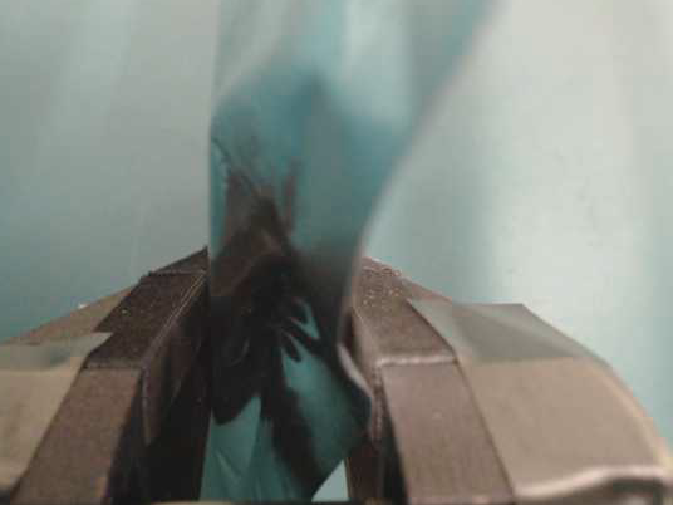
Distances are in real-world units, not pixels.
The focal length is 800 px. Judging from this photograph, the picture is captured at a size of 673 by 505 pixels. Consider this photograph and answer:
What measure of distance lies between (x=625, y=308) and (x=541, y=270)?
0.018 metres

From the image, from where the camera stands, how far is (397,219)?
0.568 ft

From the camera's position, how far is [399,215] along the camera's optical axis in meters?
0.172

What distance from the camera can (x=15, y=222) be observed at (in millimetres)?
152

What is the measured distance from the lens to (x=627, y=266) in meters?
0.167

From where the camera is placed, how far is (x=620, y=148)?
7.08 inches

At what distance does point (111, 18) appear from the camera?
0.587 ft

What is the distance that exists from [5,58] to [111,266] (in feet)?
0.187

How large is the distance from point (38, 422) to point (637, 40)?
17.3 centimetres

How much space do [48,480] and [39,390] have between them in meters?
0.013

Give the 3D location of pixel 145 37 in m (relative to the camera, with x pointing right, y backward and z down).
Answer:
(-0.043, -0.177, -0.049)

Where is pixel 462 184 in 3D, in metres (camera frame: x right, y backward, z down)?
(0.027, -0.171, -0.015)

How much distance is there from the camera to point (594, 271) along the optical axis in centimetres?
16.5

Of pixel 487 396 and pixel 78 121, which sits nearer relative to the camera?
pixel 487 396

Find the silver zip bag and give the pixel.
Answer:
[300, 186]

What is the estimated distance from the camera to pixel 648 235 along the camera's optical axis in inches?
6.73

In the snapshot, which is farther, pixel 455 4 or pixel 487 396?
pixel 455 4
